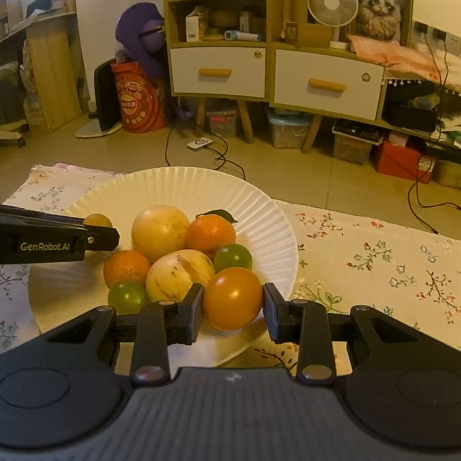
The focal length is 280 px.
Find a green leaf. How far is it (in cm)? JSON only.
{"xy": [223, 213], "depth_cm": 22.5}
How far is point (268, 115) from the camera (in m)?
1.01
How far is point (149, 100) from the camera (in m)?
1.13
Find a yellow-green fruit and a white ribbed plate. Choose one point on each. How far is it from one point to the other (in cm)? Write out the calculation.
Yellow-green fruit: pixel (172, 275), depth ≈ 17.2 cm
White ribbed plate: pixel (64, 291), depth ≈ 18.3 cm
Offset across the image ≈ 9.1 cm
Depth offset = 18.3 - 17.2 = 1.1 cm
Total distance = sqrt(offset across the image^2 + depth offset^2) = sqrt(9.1^2 + 1.1^2) = 9.2 cm
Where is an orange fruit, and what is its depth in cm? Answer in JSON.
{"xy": [208, 232], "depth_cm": 20.7}
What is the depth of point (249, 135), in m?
1.07
